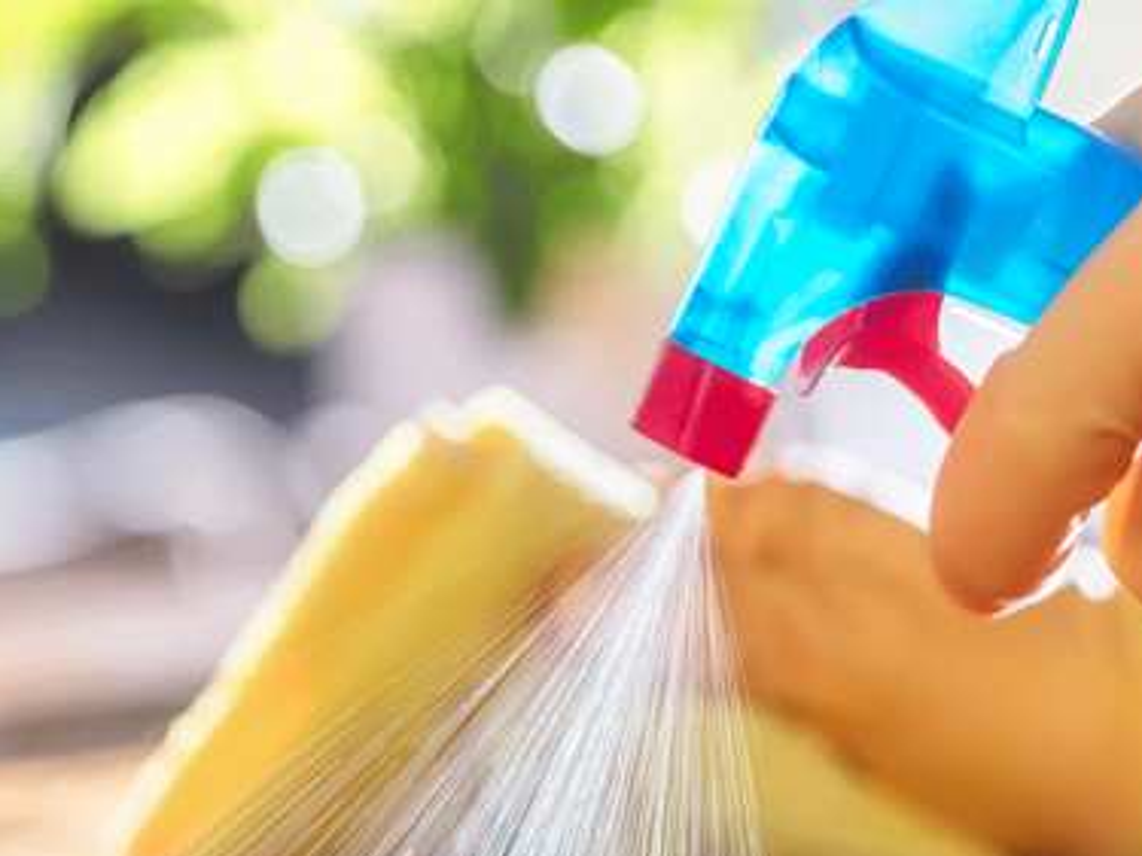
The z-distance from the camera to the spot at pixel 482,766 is 34.5 cm.
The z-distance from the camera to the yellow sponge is 35.1 cm.
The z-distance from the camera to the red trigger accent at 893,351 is 29.6 cm.
